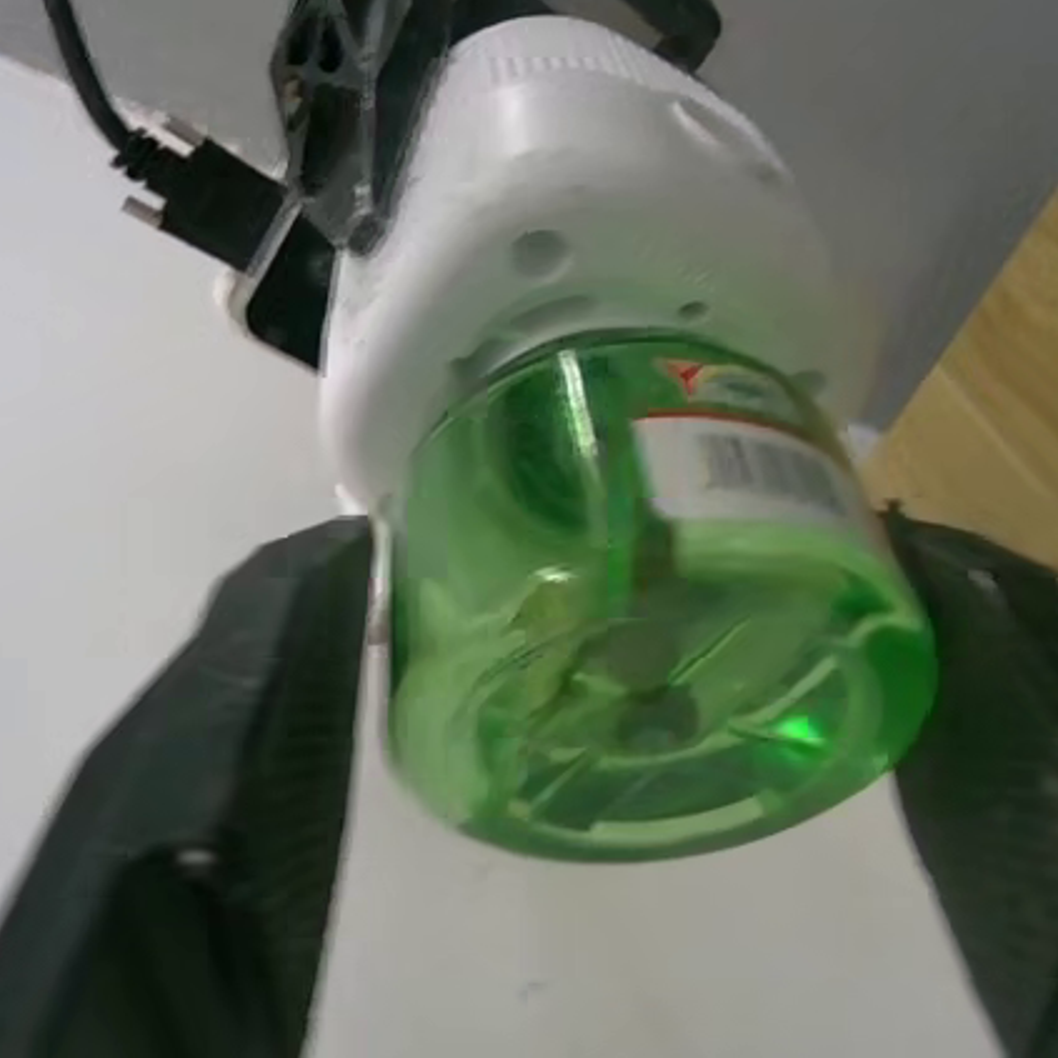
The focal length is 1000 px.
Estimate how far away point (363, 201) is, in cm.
10.5
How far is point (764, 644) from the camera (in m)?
0.08
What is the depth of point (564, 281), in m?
0.09
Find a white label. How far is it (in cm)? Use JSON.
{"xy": [714, 468], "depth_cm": 7.9}
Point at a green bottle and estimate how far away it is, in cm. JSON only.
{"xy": [664, 646], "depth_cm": 8.0}
